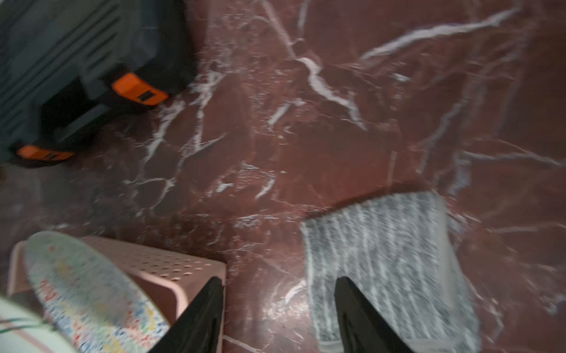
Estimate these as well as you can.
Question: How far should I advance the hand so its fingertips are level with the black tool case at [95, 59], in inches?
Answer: About 8.4in along the axis.

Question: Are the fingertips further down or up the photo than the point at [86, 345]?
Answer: The fingertips are further up in the photo.

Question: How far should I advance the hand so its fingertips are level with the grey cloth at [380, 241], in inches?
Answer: About 3.2in along the axis.

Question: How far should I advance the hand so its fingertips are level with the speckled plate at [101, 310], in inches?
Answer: About 3.3in along the axis.

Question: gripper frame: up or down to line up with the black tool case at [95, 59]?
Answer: Move the gripper up.

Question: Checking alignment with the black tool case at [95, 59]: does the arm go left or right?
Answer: Looks like left.

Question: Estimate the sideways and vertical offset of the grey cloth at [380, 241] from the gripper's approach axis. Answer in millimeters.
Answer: Shift 96mm to the right and 51mm down.

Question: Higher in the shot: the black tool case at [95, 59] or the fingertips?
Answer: In the shot, the black tool case at [95, 59] appears higher than the fingertips.

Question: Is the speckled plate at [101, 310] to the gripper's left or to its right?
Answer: The speckled plate at [101, 310]? left.

